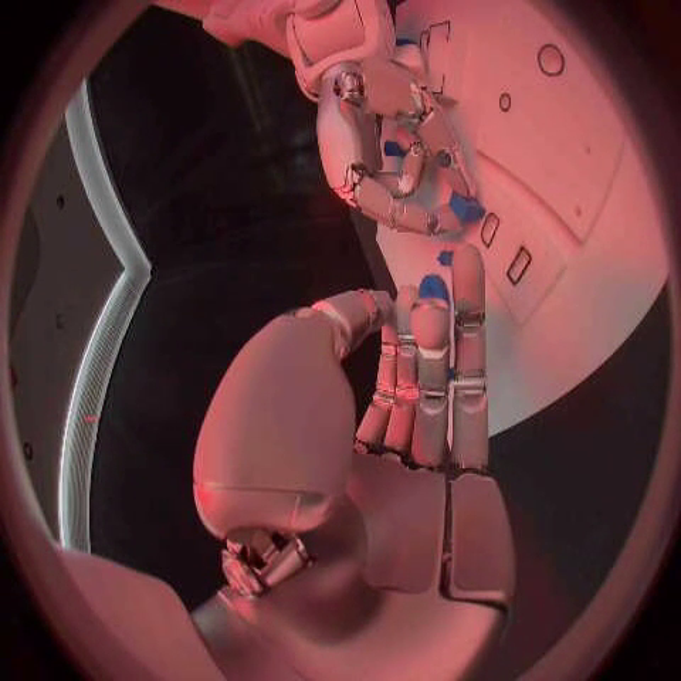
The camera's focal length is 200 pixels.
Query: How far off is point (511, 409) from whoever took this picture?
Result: Approximately 4.8 in.
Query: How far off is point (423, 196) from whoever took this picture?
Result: Approximately 8.2 in.
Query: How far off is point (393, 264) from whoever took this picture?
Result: Approximately 14.2 in.
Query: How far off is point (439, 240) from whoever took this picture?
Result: Approximately 7.9 in.
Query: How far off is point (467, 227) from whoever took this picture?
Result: Approximately 5.8 in.
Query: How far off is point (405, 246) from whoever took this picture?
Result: Approximately 11.7 in.
